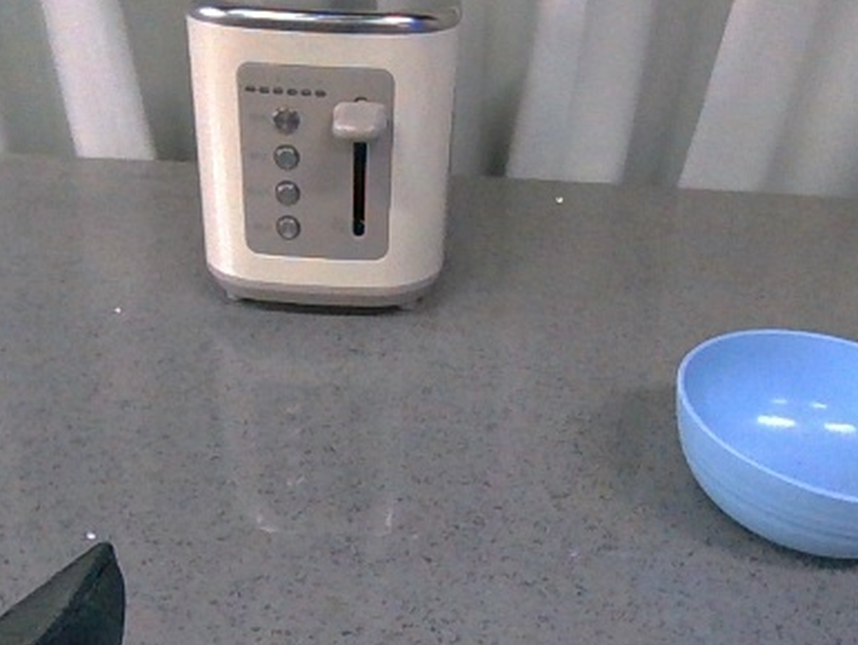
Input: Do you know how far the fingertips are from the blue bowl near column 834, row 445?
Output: 14.9 inches
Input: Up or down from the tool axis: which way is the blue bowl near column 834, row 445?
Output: down
